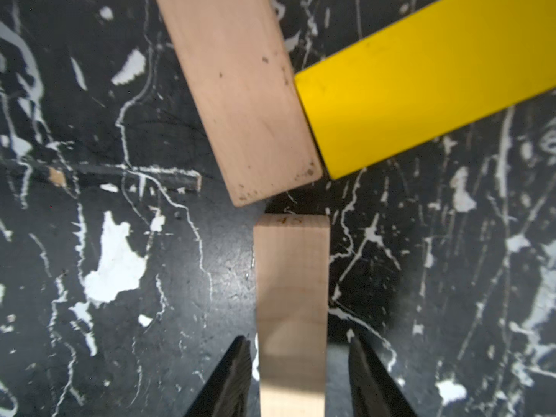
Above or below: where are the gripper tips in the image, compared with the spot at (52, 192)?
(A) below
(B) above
(A)
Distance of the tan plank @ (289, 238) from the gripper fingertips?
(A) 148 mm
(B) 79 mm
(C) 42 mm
(C)
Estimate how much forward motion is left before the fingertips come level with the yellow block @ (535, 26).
11 mm.
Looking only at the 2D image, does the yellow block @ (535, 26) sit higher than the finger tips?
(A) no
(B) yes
(B)
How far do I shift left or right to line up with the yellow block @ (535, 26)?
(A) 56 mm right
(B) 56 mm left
(A)
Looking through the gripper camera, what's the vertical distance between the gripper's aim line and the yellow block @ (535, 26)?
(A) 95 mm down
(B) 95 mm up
(B)
